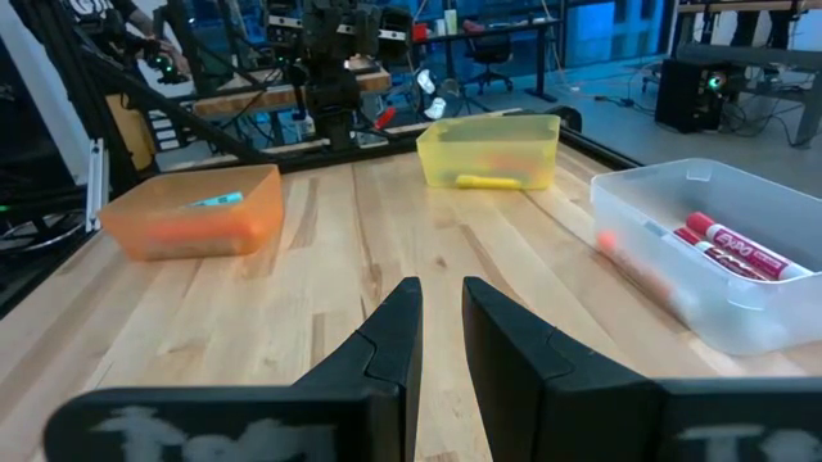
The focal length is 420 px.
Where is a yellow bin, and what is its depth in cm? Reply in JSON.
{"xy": [489, 152], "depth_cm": 53.9}
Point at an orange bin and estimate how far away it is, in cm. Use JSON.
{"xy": [161, 226], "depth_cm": 46.9}
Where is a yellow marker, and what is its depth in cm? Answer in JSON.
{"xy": [466, 180], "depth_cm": 56.6}
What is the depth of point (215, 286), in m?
0.43
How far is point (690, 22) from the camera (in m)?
3.38
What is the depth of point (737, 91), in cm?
293.0
